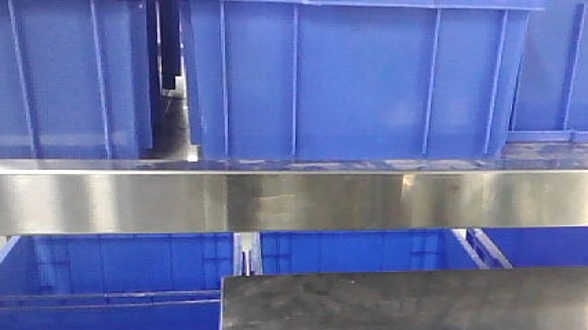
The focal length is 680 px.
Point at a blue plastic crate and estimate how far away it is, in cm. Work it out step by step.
Pixel: (311, 69)
Opposite edges: (185, 60), (517, 67)
Span in the image = √((517 − 185)² + (67 − 60)²) = 332 px
Actual span ≈ 32.0 cm
Distance from the camera = focal length × actual span ÷ span in the image = 680 × 32.0 ÷ 332 = 65.5 cm
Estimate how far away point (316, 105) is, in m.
0.66
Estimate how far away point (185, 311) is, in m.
1.10
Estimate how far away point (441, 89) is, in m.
0.67
